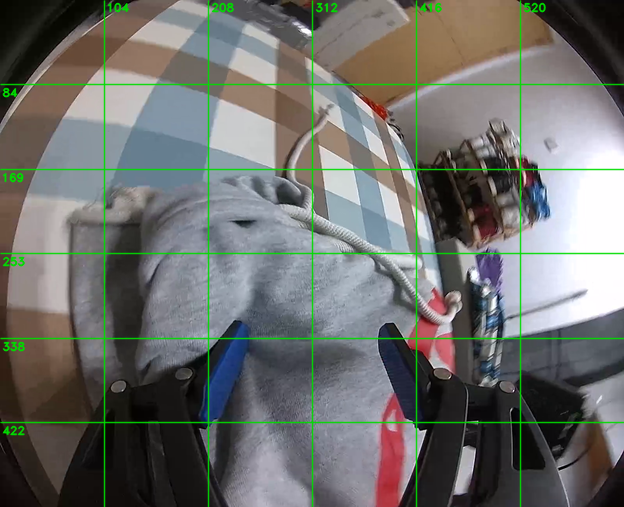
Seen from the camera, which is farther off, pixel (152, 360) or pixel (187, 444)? Pixel (152, 360).
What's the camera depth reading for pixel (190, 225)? 11.2 cm.
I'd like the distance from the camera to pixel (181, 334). 9.2 cm.
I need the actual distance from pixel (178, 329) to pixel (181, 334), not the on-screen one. 0.2 cm.
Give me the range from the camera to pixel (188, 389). 7.1 cm.
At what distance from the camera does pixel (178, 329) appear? 9.2 cm.
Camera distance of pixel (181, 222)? 11.0 cm.
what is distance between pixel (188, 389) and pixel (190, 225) 8.0 cm.
